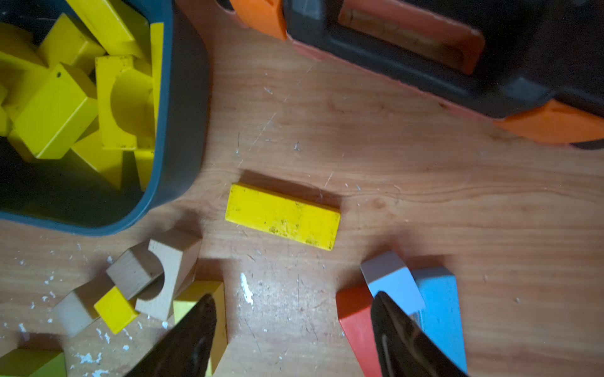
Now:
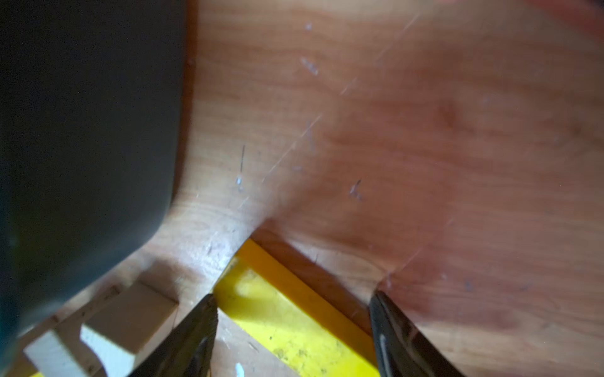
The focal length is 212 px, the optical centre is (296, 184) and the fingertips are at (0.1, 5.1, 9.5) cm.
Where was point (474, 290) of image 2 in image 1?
[361, 190]
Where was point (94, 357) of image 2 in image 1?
[156, 261]
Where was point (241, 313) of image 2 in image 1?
[245, 216]
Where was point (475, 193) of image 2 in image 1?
[350, 139]
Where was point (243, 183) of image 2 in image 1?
[239, 152]
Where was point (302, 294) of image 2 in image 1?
[273, 191]
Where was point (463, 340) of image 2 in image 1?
[363, 220]
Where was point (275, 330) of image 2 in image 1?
[265, 216]
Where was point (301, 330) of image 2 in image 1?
[277, 207]
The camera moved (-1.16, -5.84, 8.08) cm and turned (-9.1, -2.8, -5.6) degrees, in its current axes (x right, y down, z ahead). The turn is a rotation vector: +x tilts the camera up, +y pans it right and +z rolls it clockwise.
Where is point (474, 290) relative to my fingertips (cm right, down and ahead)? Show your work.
In image 1: (361, 190)
Lens distortion: small
Corrected for the turn = (361, 190) rotated by (9.1, 2.8, 5.6) degrees = (374, 163)
Disparity in y = 163 − 290 = -127 px
Pixels from centre = 163 − 184 = -21 px
Depth = (focal length × move down − pixels from centre × move ahead) / disparity = (212 × (-5.84) − (-21) × 8.08) / (-127) = (-1238.08 − (-169.68)) / (-127) = -1068.4 / (-127) = 8.4 cm
Right of the camera ≈ 7.1 cm
Down from the camera ≈ 4.0 cm
From the fingertips = (right, down, depth) − fingertips = (7.1, 4.0, 8.4) − (0.1, 5.1, 9.5) = (7.0, -1.1, -1.1) cm
Would the fingertips close on that exact spot? no
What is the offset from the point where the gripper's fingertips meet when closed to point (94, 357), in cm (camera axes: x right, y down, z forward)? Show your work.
In image 1: (156, 261)
Lens distortion: small
Corrected for the turn = (156, 261) rotated by (9.1, 2.8, 5.6) degrees = (171, 211)
Disparity in y = 211 − 357 = -146 px
Pixels from centre = 211 − 184 = 27 px
Depth = (focal length × move down − pixels from centre × move ahead) / disparity = (212 × (-5.84) − 27 × 8.08) / (-146) = (-1238.08 − 218.16) / (-146) = -1456.24 / (-146) = 10.0 cm
Right of the camera ≈ -9.5 cm
Down from the camera ≈ 7.7 cm
From the fingertips = (right, down, depth) − fingertips = (-9.5, 7.7, 10.0) − (0.1, 5.1, 9.5) = (-9.6, 2.6, 0.5) cm
Would the fingertips close on that exact spot? no
